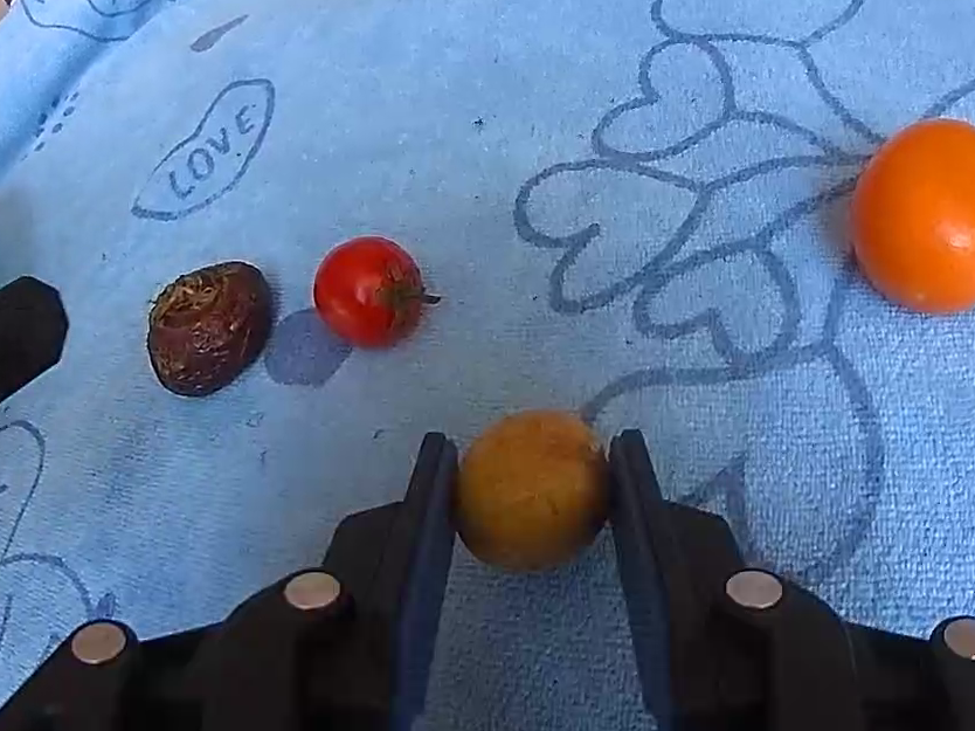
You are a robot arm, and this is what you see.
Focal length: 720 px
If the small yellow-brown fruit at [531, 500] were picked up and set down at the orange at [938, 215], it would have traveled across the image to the right.
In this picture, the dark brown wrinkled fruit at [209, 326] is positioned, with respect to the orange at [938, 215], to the left.
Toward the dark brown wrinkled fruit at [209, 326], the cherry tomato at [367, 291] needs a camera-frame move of 0.046 metres left, 0.010 metres down and 0.011 metres forward.
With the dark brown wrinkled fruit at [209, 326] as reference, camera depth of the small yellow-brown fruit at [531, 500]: closer.
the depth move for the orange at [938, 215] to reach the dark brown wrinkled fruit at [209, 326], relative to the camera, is farther
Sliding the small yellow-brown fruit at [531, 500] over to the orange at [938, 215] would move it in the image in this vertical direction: up.
